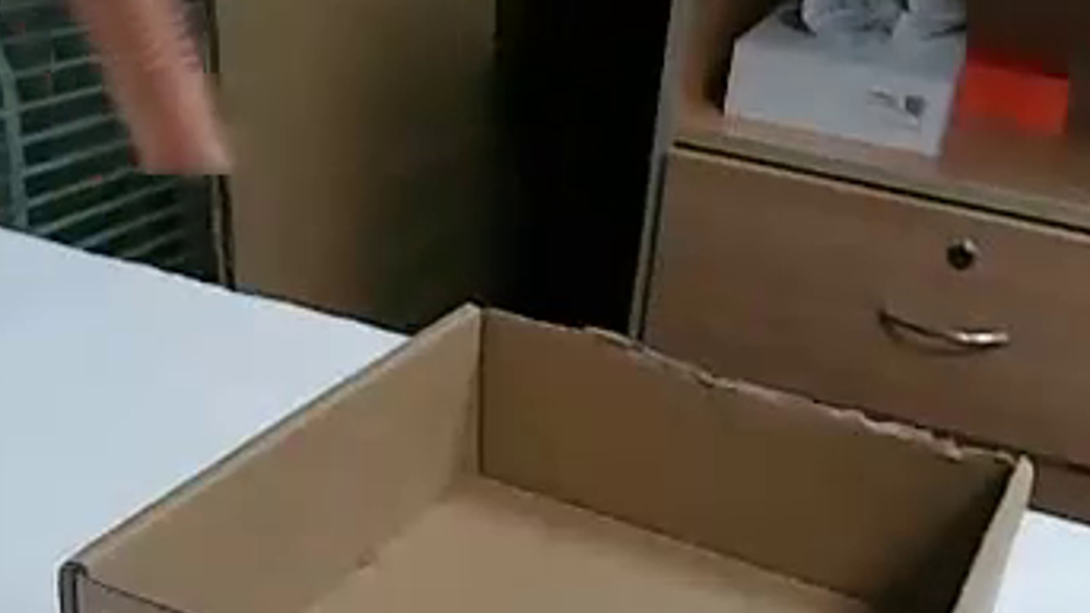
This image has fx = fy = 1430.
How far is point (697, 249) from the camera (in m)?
1.187
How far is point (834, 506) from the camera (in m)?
0.368
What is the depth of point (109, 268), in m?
0.503
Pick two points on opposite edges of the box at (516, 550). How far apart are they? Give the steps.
Actual size ≈ 20.2 cm
Opposite edges: (63, 599), (1023, 497)
Size in pixels = sqrt((1023 - 63)^2 + (599 - 497)^2) = 965 px
